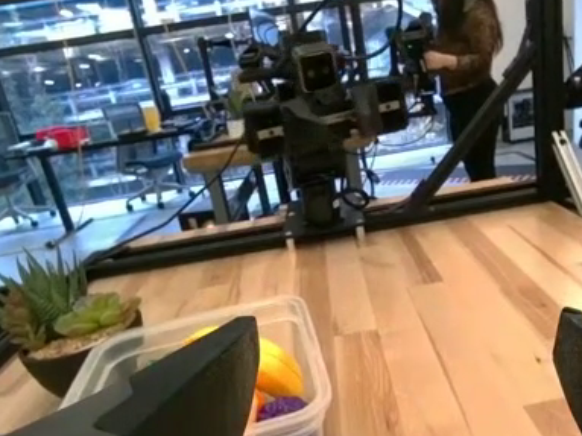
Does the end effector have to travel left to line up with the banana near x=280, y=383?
Yes
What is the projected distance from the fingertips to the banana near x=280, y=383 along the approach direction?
203 millimeters
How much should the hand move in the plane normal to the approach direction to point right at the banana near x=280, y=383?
Left: 66 millimeters and down: 156 millimeters
